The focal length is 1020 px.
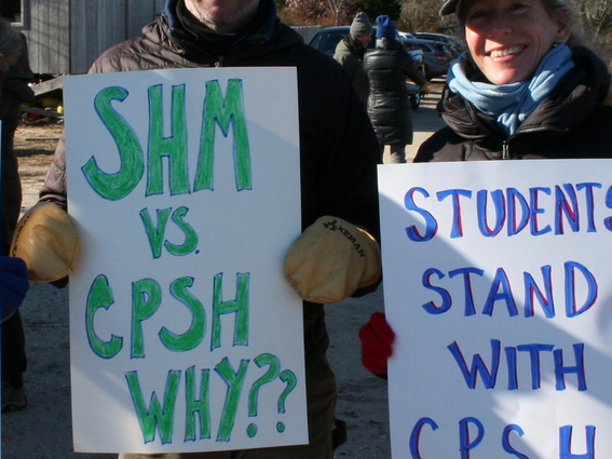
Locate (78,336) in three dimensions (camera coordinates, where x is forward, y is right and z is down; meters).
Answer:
(2.08, -0.47, 0.22)

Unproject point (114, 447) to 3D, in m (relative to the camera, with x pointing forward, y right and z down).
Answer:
(2.05, -0.39, 0.44)

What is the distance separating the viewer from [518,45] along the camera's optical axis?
2.04 meters

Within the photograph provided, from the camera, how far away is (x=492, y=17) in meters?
2.05

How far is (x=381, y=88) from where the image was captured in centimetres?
1106

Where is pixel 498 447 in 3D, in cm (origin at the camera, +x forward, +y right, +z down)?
(202, 37, 42)

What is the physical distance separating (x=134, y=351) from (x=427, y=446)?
62cm

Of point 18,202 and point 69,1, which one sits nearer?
point 18,202

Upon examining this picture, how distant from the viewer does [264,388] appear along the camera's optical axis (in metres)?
2.11

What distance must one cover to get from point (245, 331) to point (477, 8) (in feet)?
2.63

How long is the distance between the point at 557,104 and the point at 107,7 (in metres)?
22.7

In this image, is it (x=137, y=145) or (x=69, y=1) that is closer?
(x=137, y=145)

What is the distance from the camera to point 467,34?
6.91 ft

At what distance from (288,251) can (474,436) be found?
0.51m

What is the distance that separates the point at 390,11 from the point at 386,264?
40.2 meters

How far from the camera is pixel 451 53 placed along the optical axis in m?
25.2

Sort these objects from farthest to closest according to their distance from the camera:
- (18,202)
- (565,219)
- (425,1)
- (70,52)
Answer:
(425,1)
(70,52)
(18,202)
(565,219)

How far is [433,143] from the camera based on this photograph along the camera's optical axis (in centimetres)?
224

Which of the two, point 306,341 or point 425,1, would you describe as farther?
point 425,1

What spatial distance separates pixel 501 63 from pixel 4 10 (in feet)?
74.5

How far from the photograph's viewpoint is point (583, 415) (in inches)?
78.5

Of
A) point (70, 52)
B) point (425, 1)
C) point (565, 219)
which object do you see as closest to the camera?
point (565, 219)

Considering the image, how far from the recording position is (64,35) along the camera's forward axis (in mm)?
22312
